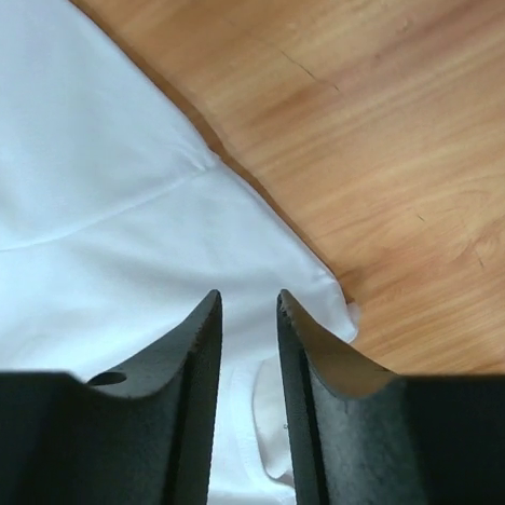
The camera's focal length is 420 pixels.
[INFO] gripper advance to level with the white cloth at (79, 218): 0.071 metres
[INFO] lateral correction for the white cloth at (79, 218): left
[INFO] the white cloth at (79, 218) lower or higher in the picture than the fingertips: higher
